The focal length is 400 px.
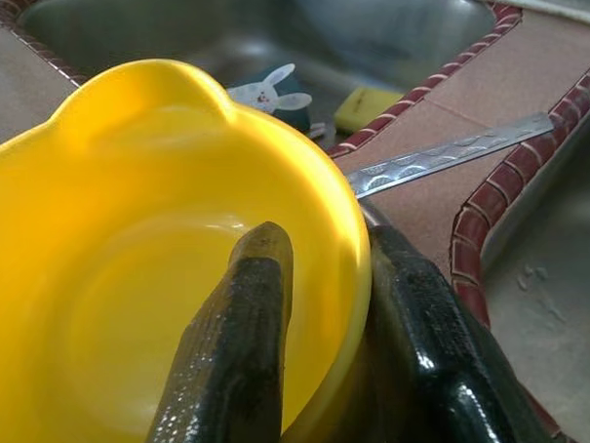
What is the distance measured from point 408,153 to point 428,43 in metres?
0.26

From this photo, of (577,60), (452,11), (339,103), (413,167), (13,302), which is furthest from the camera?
(339,103)

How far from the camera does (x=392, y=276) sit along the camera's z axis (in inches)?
2.87

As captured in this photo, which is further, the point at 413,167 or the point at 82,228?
the point at 413,167

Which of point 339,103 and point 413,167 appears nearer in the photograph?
point 413,167

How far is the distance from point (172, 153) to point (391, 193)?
0.337 ft

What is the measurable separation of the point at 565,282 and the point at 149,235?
0.34 meters

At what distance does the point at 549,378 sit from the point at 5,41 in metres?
0.49

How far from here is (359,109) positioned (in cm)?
45.4

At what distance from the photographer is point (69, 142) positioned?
135 millimetres

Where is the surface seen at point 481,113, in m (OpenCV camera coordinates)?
(0.109, -0.063, 0.229)

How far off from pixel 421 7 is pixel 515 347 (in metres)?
0.32

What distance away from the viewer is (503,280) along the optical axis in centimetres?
32.3

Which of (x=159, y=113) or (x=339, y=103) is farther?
(x=339, y=103)

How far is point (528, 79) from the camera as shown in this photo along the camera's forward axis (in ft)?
0.82

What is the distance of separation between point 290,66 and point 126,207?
0.972 ft

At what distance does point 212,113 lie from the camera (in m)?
0.14

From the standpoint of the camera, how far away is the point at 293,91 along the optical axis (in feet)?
1.32

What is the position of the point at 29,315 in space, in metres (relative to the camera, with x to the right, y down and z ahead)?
(-0.094, 0.033, 0.140)

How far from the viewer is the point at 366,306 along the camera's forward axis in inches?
3.03

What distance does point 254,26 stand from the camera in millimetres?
554

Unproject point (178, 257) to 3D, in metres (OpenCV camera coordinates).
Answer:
(-0.046, 0.014, 0.155)

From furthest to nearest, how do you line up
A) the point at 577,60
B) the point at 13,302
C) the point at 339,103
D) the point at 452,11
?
1. the point at 339,103
2. the point at 452,11
3. the point at 577,60
4. the point at 13,302
